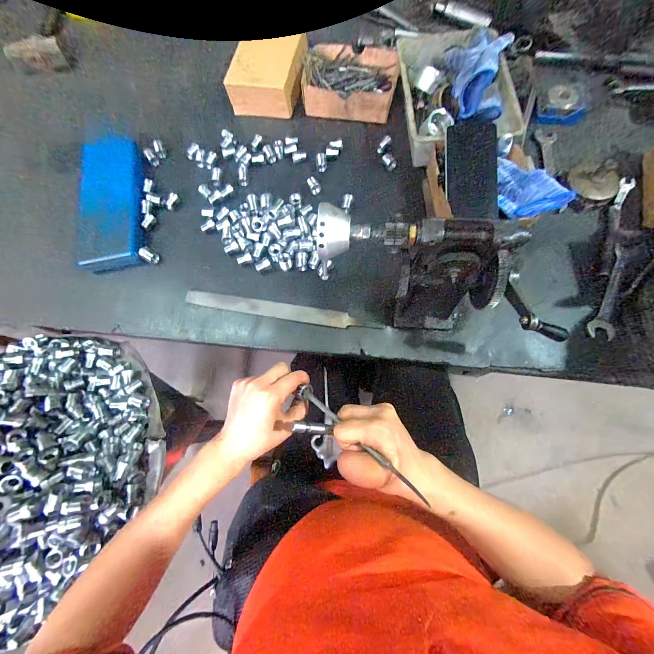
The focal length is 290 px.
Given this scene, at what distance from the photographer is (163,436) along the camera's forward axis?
0.403 meters

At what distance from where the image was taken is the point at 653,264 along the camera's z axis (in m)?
0.403

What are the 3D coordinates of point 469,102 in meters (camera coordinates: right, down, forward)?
(0.223, -0.351, 0.448)

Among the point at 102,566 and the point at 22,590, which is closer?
the point at 102,566

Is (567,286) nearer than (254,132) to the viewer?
Yes

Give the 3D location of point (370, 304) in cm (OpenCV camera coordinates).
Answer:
(6.4, -3.2, 42.1)

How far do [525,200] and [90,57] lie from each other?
0.931 metres

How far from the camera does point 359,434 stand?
27.0 cm

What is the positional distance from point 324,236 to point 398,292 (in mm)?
189

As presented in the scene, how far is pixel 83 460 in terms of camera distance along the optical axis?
37.8 cm

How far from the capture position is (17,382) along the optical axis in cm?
42.0

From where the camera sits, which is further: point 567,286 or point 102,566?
point 567,286

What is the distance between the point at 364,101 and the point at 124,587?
72.7 centimetres

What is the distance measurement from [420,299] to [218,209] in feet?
1.185

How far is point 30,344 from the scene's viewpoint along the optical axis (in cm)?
45.6

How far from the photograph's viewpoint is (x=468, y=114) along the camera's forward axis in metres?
0.450

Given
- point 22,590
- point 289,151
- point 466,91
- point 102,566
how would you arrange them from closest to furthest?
point 102,566, point 22,590, point 466,91, point 289,151

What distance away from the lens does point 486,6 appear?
1.978 feet

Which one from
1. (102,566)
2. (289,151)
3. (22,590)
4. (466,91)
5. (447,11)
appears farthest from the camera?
(447,11)

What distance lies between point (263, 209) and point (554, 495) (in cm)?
114.9

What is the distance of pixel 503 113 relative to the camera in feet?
1.550

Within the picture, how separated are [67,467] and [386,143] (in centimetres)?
68.6

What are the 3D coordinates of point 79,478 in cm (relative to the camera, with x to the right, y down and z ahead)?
(-30.3, 18.6, 35.2)
